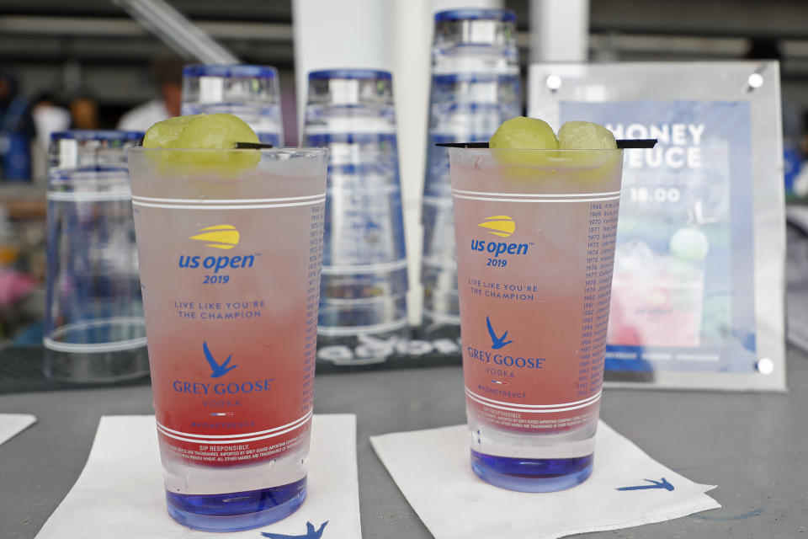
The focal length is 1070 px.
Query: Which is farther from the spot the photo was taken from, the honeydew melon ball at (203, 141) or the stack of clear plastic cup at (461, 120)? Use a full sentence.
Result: Depth comparison of the honeydew melon ball at (203, 141) and the stack of clear plastic cup at (461, 120): the farther is the stack of clear plastic cup.
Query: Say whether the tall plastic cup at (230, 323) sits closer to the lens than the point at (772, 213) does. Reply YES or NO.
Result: YES
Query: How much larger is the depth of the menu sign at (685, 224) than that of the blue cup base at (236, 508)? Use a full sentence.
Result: The front-to-back separation from the blue cup base at (236, 508) back to the menu sign at (685, 224) is 0.180m.
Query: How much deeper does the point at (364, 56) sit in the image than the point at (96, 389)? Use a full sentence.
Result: Subtracting the depth of the point at (96, 389) from that of the point at (364, 56) gives 0.181m.
